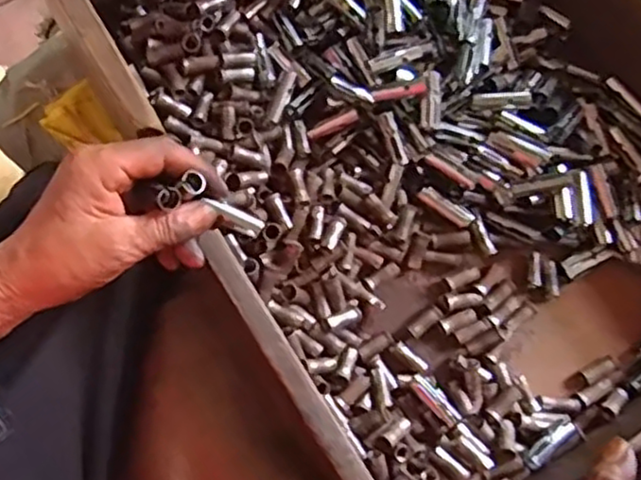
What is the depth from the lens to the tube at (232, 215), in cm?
38.1
